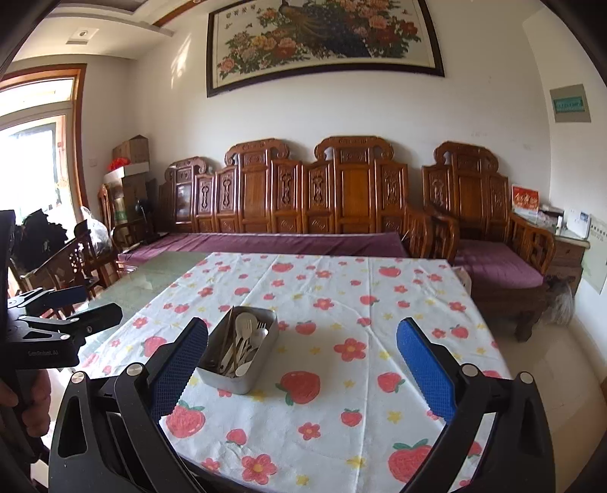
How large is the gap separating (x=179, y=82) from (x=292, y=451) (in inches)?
98.03

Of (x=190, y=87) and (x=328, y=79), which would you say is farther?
(x=190, y=87)

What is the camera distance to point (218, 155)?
5.474 feet

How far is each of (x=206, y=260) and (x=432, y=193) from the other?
136.8cm

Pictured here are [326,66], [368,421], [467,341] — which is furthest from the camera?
[326,66]

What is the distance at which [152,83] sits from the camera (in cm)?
150.9

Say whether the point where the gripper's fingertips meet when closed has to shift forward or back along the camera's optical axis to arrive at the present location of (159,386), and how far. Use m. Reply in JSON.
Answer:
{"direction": "back", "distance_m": 0.064}

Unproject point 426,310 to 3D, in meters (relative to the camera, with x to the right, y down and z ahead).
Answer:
(0.333, 0.144, 0.549)

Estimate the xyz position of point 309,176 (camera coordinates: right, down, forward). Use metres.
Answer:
(0.051, -0.534, 1.501)

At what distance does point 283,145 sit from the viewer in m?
1.489

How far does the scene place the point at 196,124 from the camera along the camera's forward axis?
1.604 m

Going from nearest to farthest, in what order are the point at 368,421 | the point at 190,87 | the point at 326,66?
the point at 368,421 → the point at 326,66 → the point at 190,87

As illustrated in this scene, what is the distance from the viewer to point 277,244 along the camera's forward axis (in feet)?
4.608

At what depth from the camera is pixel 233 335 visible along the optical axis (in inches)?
19.84

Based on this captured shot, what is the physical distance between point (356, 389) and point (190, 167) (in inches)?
77.92

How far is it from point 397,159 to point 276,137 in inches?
33.71

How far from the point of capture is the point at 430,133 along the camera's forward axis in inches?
48.42

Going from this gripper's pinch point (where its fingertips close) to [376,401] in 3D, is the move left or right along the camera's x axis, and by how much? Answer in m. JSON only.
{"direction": "right", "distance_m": 0.129}

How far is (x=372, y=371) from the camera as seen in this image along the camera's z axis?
40.1cm

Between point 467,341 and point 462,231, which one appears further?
point 462,231

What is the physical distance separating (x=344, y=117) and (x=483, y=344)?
1.487m

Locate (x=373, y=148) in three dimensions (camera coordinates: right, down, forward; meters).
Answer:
(0.456, -0.689, 1.343)

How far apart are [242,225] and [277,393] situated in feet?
4.763

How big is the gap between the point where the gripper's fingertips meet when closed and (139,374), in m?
0.091

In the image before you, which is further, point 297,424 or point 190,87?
point 190,87

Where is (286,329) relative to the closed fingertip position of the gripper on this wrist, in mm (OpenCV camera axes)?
(-38, 138, 409)

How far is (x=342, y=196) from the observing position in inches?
57.57
